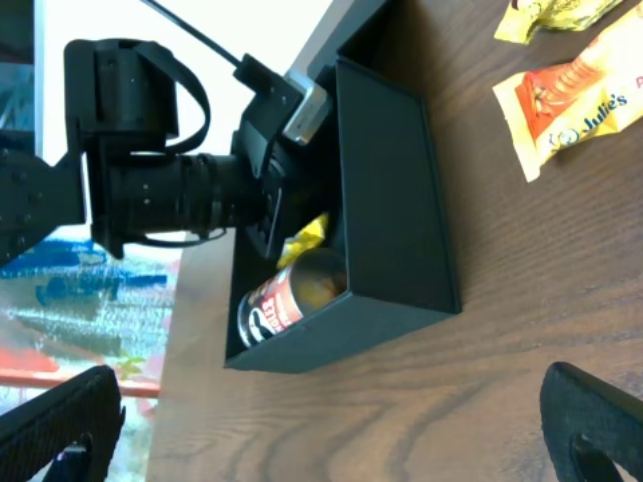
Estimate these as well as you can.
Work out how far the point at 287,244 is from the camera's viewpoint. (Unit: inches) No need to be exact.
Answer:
16
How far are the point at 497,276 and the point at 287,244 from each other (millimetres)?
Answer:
209
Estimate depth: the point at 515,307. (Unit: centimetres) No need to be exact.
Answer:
23
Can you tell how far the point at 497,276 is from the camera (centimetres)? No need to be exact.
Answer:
24
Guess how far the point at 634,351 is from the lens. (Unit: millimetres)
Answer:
173
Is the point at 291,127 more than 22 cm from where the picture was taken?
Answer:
Yes
